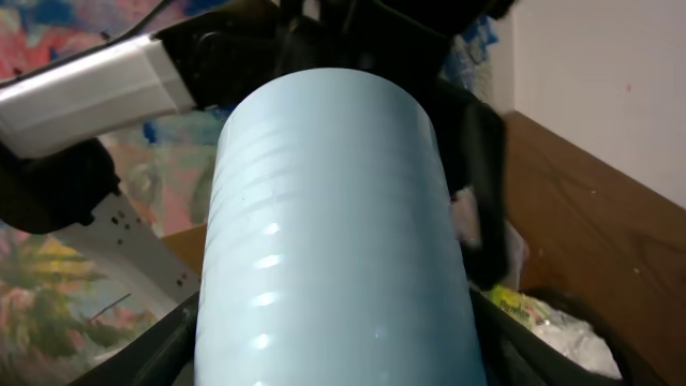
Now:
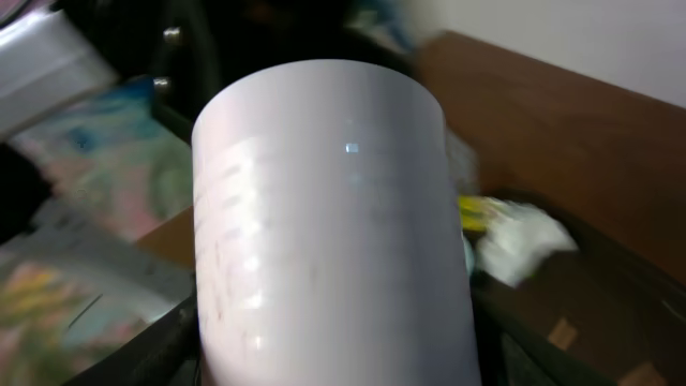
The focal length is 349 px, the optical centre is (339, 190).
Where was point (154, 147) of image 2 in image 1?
[210, 154]
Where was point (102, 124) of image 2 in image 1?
[171, 124]
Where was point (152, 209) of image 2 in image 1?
[190, 211]
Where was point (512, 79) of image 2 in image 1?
[577, 178]
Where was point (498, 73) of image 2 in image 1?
[563, 167]
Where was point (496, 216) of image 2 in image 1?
[542, 321]
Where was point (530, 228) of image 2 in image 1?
[576, 345]
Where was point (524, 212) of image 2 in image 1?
[576, 329]
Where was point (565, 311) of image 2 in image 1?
out of view
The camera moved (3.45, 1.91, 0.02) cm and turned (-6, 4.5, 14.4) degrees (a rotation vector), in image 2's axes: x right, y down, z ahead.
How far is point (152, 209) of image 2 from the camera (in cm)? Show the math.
In image 1: (190, 211)
Lens distortion: small
Corrected for the turn = (190, 211) rotated by (6, -4.5, -14.4) degrees = (164, 216)
Shift in x = 164 - 152 = 12 px
Pixels from centre = 164 - 339 = -175 px
Depth = (focal length * move right - pixels from centre * move ahead) / shift = (349 * 3.45 - (-175) * 0.02) / 12 = (1204.05 - (-3.5)) / 12 = 1207.55 / 12 = 100.6 cm
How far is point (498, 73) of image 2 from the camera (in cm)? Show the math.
In image 1: (563, 167)
Lens distortion: small
Corrected for the turn = (563, 167) rotated by (6, -4.5, -14.4) degrees = (514, 82)
Shift in x = 514 - 498 = 16 px
Pixels from centre = 514 - 339 = 175 px
Depth = (focal length * move right - pixels from centre * move ahead) / shift = (349 * 3.45 - 175 * 0.02) / 16 = (1204.05 - 3.5) / 16 = 1200.55 / 16 = 75.0 cm
